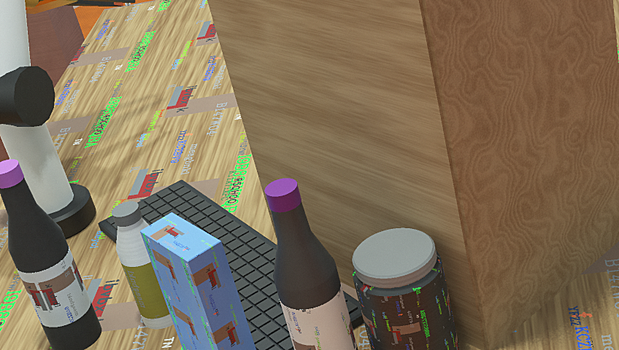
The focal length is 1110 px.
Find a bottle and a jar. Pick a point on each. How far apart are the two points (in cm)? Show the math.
Bottle: at (306, 276), depth ≈ 101.2 cm
Jar: at (404, 292), depth ≈ 101.6 cm
Offset across the image ≈ 9.0 cm
Depth offset = 101.6 - 101.2 = 0.4 cm
Total distance = sqrt(offset across the image^2 + depth offset^2) = sqrt(9.0^2 + 0.4^2) = 9.0 cm
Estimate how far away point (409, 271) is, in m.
1.011
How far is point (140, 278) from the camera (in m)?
1.213
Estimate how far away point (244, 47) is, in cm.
115.3
